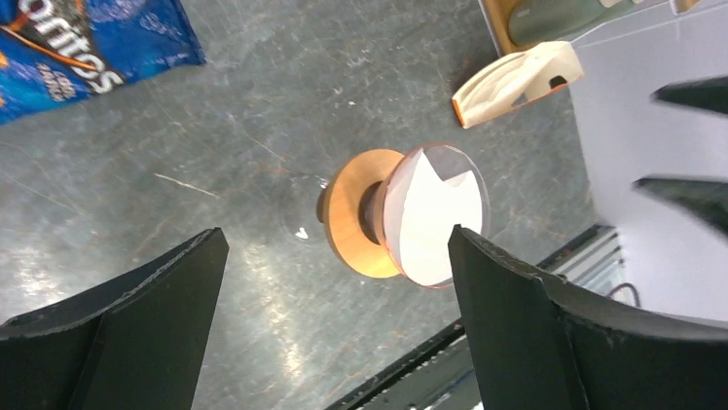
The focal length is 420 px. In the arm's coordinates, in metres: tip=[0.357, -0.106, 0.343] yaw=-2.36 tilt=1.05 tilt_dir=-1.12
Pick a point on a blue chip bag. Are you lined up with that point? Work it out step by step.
Blue chip bag: pixel (38, 34)
Spot straight below the gripper: (183, 222)
Offset right in the picture ≈ -0.130 m
Offset up in the picture ≈ 0.163 m
Picture right, in the arm's axes = (cos(yaw), sin(yaw)) = (cos(-2.36), sin(-2.36)) = (-0.710, -0.704)
Picture up, in the arm's axes = (-sin(yaw), cos(yaw)) = (0.704, -0.710)
Move = offset right * picture right + offset up * picture up = -0.130 * (-0.710, -0.704) + 0.163 * (0.704, -0.710) = (0.207, -0.024) m
Target = tip + move = (0.357, -0.106) + (0.207, -0.024) = (0.564, -0.130) m
Length of the move = sqrt(0.207^2 + (-0.024)^2) = 0.208 m
Lined up (within 0.02 m)? 0.208 >= 0.02, so no
